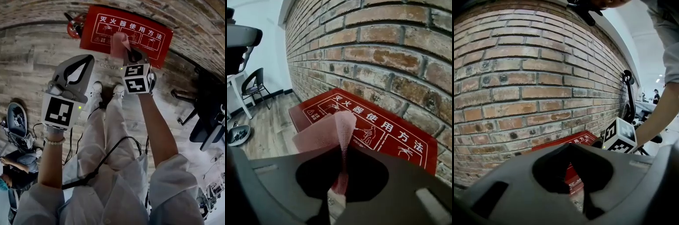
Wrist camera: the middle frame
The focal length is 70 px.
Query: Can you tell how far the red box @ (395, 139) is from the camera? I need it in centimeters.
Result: Approx. 11.4 cm.
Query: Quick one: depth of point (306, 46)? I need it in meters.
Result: Approx. 0.395 m.
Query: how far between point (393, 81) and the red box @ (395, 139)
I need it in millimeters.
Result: Approx. 135 mm.
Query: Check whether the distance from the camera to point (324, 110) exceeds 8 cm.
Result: Yep.
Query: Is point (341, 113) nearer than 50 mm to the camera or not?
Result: Nope.
